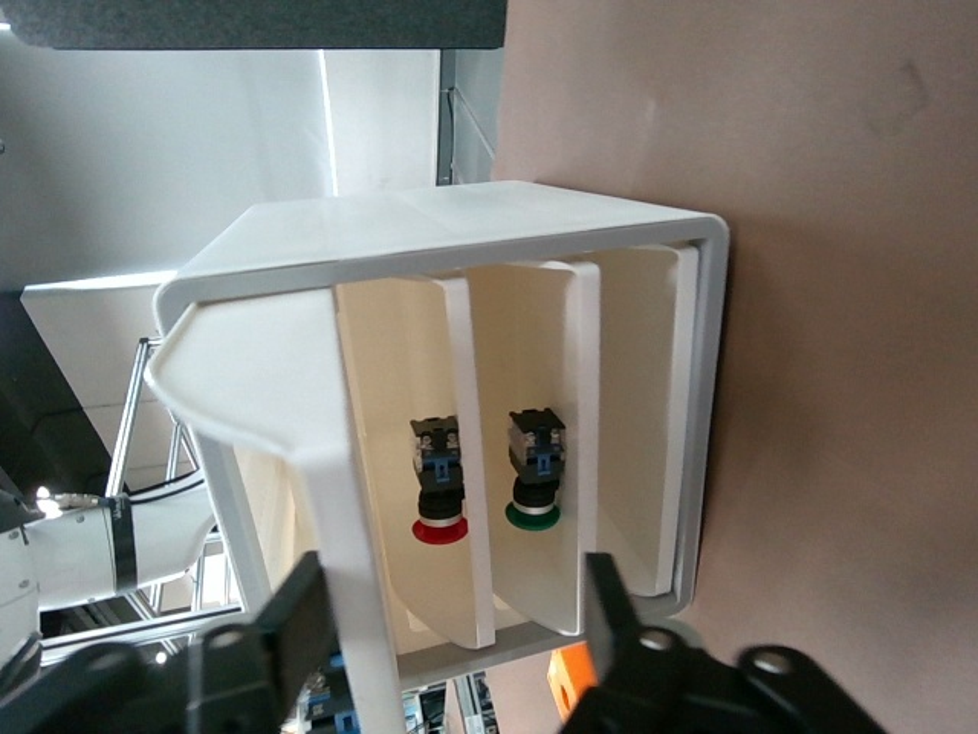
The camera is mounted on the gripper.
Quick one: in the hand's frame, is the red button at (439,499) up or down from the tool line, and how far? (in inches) The up/down move of the end effector in its own frame that lines it up with the red button at (439,499) is 1.5 inches down.
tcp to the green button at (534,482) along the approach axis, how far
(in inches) Estimated 9.0 inches.
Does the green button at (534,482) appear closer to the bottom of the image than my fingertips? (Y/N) N.
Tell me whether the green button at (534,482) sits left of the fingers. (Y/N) N
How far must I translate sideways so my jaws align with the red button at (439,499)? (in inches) From here, 1.0 inches left.
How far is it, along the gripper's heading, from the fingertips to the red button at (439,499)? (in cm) 21.4 centimeters.
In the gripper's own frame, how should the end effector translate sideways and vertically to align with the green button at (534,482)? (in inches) Move the gripper 1.4 inches right and 1.2 inches down.
